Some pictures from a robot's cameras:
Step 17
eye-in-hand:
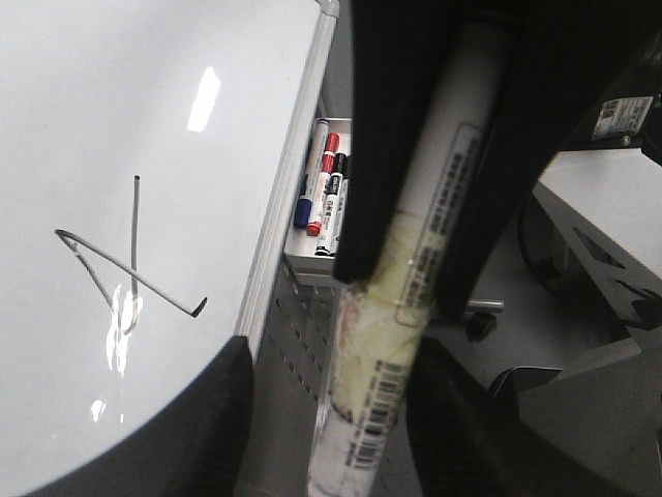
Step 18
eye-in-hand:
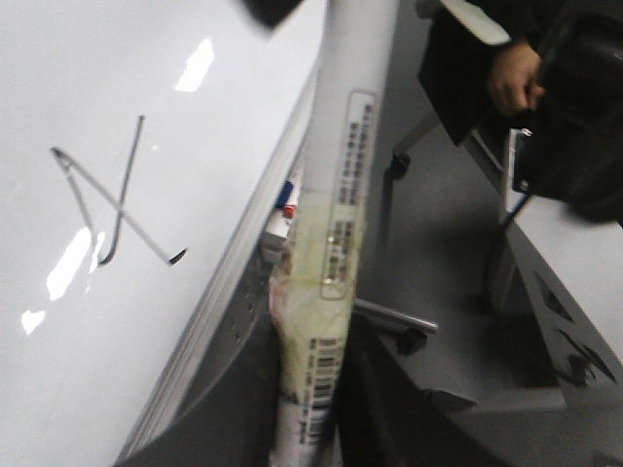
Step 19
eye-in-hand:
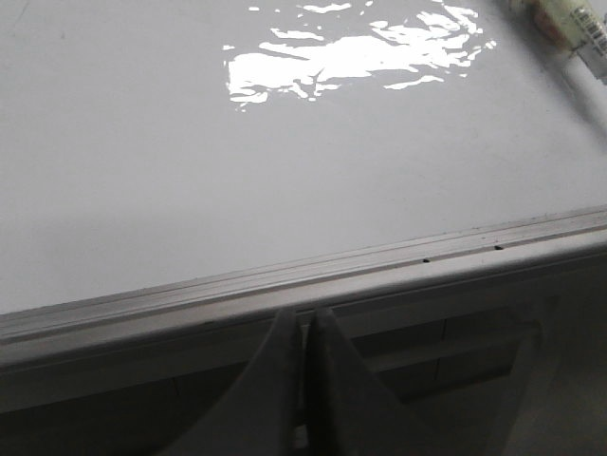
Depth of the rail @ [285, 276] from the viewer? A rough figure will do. 0.19 metres
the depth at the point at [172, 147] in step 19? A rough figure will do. 0.19 metres
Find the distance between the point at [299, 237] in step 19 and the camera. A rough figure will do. 0.19 metres
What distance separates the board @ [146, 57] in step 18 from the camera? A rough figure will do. 0.30 metres
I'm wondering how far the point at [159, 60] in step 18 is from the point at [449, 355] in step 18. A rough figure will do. 1.11 metres
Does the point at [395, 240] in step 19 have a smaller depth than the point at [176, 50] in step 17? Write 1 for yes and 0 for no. 1
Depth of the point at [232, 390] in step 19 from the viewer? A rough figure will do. 0.08 metres
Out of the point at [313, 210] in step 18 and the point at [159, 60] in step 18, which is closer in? the point at [313, 210] in step 18
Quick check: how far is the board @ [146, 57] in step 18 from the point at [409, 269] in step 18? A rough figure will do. 1.16 metres
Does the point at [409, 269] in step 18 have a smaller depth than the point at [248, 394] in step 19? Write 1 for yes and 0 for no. 0
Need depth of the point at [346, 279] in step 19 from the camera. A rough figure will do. 0.19 metres
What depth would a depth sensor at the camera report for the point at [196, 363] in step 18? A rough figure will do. 0.28 metres
